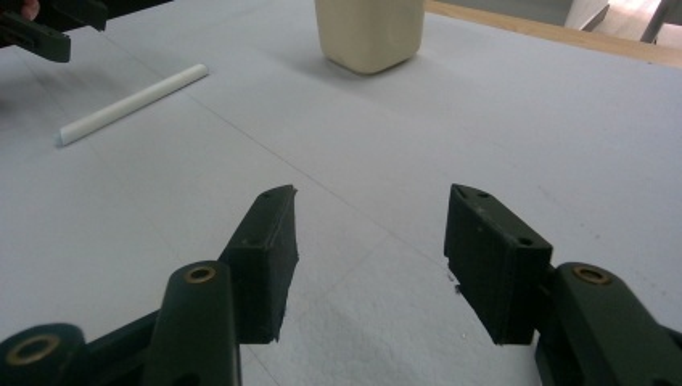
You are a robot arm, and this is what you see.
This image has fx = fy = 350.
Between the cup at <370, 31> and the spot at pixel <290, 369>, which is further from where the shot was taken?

the cup at <370, 31>

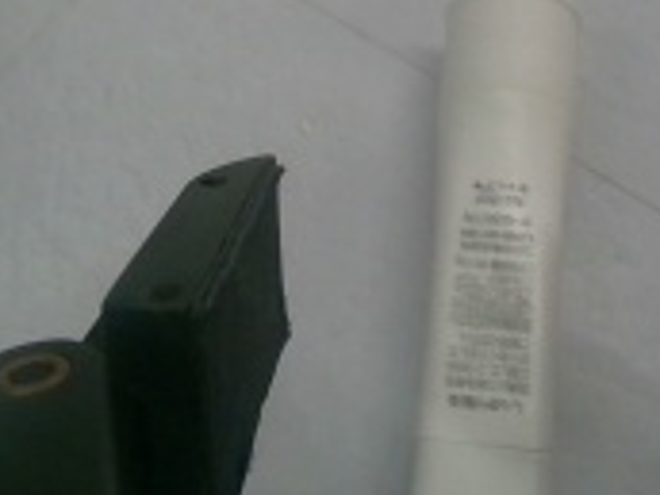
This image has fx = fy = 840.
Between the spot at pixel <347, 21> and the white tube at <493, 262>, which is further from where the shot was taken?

the spot at pixel <347, 21>

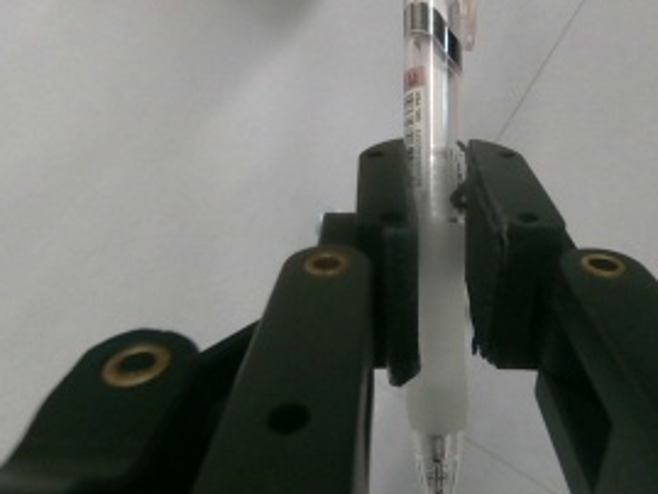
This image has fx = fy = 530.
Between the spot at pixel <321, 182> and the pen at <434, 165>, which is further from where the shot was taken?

the spot at pixel <321, 182>

